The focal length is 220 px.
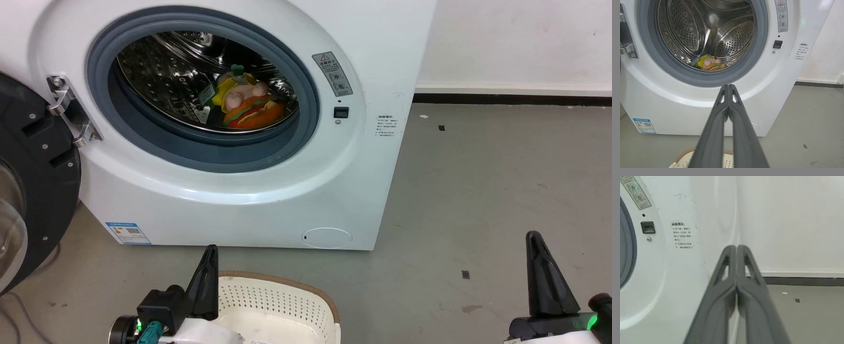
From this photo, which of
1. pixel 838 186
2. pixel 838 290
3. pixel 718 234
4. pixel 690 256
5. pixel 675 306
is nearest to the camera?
pixel 690 256

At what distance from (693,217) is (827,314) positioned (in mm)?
689

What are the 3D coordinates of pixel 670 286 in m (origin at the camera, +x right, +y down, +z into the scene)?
(-0.114, 0.047, 0.412)

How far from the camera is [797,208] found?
0.820m

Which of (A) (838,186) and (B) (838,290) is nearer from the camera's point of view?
(A) (838,186)

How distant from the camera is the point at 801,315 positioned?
0.833 m

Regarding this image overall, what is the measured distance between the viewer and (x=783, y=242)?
2.930ft

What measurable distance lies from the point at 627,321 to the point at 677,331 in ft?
0.403

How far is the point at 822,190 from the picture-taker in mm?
776

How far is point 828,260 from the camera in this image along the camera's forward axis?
0.901 metres

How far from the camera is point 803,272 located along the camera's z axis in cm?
94.4

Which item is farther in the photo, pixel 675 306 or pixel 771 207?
pixel 771 207

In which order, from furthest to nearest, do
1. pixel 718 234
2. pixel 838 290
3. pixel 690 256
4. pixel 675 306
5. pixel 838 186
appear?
pixel 838 290 > pixel 838 186 > pixel 718 234 > pixel 675 306 > pixel 690 256

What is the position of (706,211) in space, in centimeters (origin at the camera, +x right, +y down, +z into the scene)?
(-4.6, -8.5, 38.1)

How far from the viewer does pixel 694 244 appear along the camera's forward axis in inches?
14.27

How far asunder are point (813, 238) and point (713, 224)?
0.560 meters

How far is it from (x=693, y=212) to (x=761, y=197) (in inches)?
21.20

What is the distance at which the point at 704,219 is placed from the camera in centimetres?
37.0

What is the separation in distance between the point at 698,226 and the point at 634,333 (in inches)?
12.08

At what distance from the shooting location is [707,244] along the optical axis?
1.293 ft

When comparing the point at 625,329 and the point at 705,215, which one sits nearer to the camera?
the point at 705,215

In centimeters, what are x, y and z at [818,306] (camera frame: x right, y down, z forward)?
(32.9, 17.7, 86.2)

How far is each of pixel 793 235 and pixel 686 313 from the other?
1.896 feet
